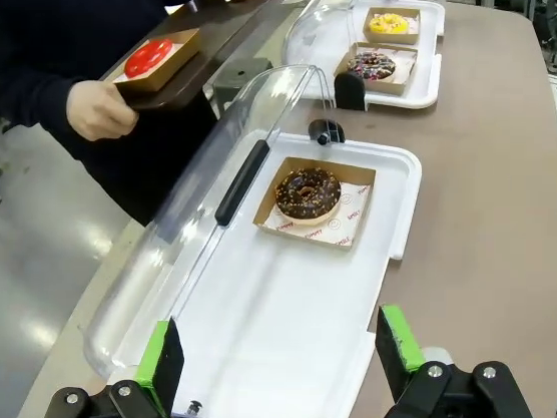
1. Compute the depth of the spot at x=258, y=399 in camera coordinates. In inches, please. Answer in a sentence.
The spot at x=258, y=399 lies at roughly 14.8 in from the camera.
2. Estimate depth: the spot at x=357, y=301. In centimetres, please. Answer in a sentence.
The distance between the lens and the spot at x=357, y=301 is 42.3 cm.
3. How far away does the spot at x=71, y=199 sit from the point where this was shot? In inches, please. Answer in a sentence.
Looking through the camera, the spot at x=71, y=199 is about 83.4 in away.
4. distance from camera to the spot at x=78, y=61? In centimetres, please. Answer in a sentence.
The camera sees the spot at x=78, y=61 at a depth of 53.1 cm.
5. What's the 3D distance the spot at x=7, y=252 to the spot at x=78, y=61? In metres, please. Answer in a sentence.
The Euclidean distance from the spot at x=7, y=252 to the spot at x=78, y=61 measures 2.188 m.
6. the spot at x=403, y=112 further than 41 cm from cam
yes
